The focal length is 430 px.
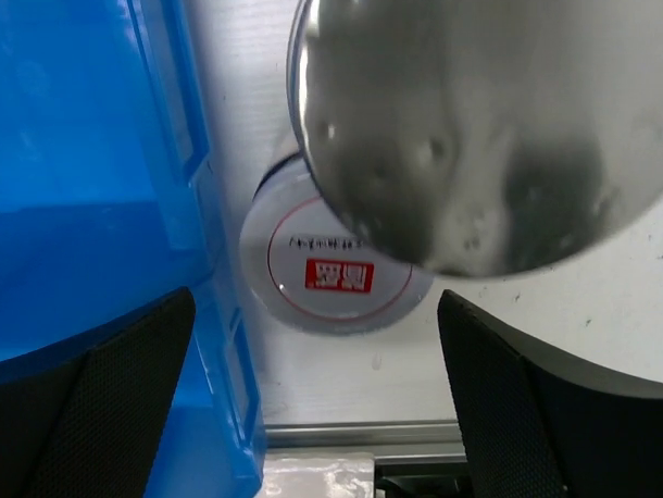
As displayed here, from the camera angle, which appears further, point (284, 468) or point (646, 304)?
point (284, 468)

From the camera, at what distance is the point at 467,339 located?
114mm

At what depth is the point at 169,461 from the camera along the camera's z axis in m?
0.245

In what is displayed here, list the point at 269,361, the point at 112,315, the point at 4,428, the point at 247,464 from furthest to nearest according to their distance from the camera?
the point at 269,361, the point at 247,464, the point at 112,315, the point at 4,428

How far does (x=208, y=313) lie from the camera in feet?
0.606

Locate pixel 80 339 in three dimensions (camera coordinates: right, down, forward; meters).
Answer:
(-0.058, 0.021, 0.098)

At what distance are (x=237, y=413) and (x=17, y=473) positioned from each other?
161 millimetres

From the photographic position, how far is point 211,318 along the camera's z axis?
7.37 inches

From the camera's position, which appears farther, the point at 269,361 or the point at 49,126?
the point at 269,361

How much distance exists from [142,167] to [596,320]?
272 millimetres

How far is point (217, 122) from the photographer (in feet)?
0.660

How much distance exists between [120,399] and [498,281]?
20.6 centimetres

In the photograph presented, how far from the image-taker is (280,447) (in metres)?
0.320

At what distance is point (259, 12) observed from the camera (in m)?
0.179

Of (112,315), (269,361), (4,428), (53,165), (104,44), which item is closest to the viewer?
(4,428)

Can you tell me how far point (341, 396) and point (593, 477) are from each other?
240mm

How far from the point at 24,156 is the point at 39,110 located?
0.087 ft

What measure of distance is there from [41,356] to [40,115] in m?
0.159

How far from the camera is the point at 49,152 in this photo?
0.207 meters

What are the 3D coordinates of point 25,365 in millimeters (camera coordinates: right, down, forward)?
(-59, 23, 81)

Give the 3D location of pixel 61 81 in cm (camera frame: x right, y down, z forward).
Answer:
(-12.2, -7.6, 19.1)

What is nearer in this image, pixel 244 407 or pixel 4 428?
pixel 4 428

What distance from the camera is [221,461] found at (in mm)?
246
